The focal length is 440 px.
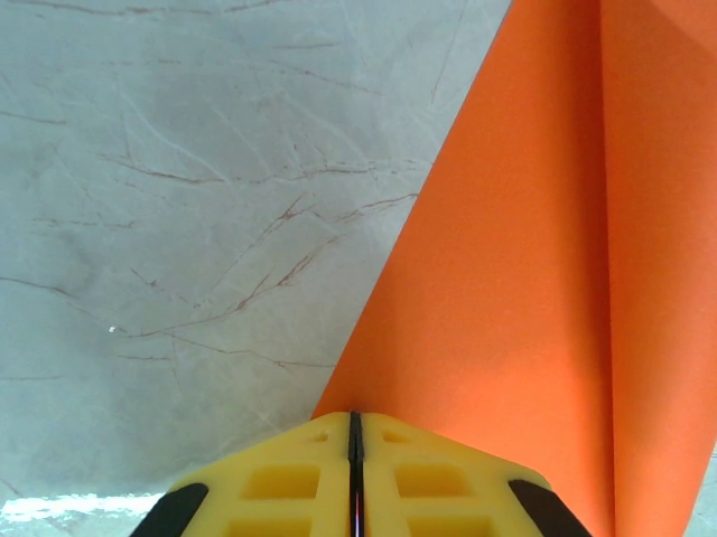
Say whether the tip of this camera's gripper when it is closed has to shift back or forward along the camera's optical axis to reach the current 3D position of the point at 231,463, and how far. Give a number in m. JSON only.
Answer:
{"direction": "back", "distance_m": 0.024}

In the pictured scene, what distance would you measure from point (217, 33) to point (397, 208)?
3.9 centimetres

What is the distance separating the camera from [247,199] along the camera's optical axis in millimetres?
73

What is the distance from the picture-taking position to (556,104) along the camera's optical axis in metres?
0.077

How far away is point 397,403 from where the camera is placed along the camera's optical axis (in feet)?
0.304

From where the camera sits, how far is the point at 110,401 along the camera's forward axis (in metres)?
0.080

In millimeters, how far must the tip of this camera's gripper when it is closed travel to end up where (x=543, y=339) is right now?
45

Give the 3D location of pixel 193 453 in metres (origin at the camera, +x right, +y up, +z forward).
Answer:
(-0.032, -0.037, 0.088)

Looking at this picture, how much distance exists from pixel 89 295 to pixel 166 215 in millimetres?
19

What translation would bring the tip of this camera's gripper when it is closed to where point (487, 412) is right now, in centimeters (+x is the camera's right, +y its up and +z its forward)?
(3.0, 0.3, 0.5)

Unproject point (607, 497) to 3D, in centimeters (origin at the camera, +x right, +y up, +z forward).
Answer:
(6.9, -6.1, 11.7)

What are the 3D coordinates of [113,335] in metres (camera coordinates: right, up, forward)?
(-0.042, -0.011, 0.076)

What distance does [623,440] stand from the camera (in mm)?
109

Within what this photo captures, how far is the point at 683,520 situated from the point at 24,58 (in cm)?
18.9

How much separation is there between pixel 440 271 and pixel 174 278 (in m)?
0.048

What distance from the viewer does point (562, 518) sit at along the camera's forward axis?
0.179 ft

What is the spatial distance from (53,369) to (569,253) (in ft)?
0.324

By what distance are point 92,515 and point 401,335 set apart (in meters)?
0.072

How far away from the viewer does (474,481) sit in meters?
0.063

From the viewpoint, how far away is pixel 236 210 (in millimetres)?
73

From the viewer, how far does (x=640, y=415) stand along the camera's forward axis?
10.7cm

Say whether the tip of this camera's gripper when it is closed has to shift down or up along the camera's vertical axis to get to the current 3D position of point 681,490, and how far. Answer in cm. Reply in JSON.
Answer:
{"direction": "down", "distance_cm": 2.7}
